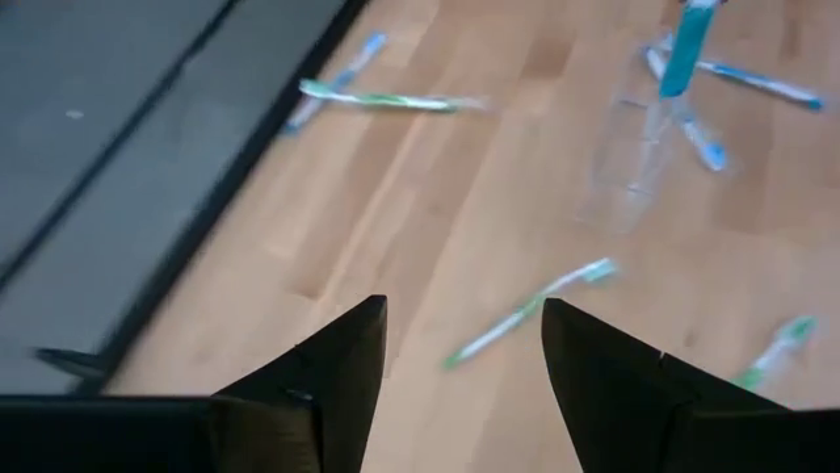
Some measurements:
> Shift needed to aim at the green toothbrush @ (794, 333), excluding any forward motion? Use millimeters.
314 millimeters to the right, 146 millimeters down
